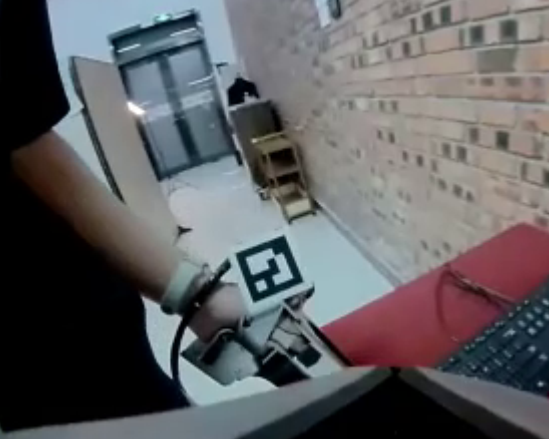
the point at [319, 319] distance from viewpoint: 162.0 cm
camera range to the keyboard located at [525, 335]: 29.5 cm
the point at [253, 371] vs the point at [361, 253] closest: the point at [253, 371]
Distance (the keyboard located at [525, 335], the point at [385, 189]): 102.3 cm
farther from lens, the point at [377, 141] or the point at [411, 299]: the point at [377, 141]
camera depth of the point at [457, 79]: 60.4 cm
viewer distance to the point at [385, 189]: 126.2 cm
